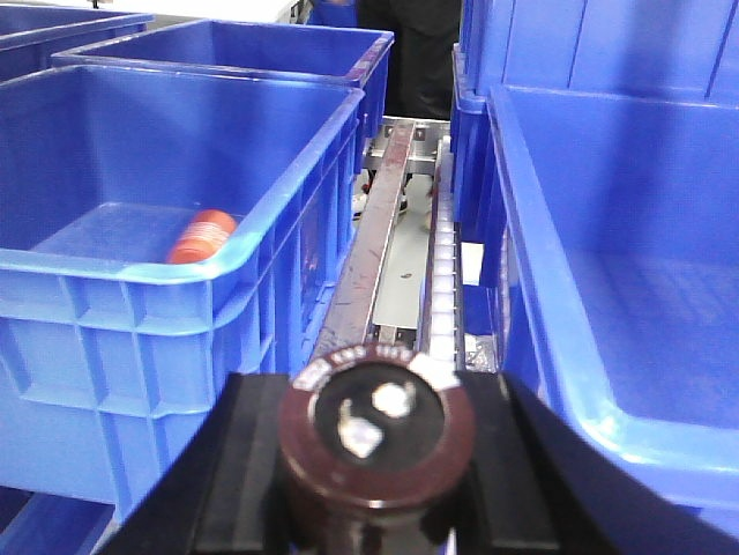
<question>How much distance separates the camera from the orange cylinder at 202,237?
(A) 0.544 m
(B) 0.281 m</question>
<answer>A</answer>
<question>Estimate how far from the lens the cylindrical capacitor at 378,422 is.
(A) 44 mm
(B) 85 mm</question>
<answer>B</answer>
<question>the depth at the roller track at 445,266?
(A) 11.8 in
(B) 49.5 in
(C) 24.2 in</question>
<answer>C</answer>
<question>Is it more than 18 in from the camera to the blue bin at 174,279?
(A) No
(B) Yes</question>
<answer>A</answer>
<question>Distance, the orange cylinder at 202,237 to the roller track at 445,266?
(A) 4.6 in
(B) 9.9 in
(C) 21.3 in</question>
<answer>B</answer>
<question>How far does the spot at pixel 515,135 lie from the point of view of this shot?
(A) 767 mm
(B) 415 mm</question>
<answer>B</answer>
